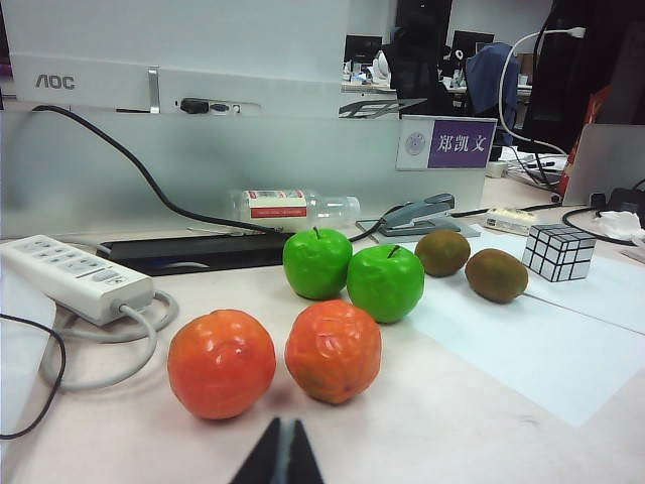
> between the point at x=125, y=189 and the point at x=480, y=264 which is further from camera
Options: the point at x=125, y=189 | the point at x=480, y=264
the point at x=125, y=189
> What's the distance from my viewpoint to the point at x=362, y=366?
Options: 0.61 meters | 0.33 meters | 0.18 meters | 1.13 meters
0.33 meters
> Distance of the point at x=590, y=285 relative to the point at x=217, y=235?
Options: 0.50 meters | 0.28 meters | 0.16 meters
0.50 meters
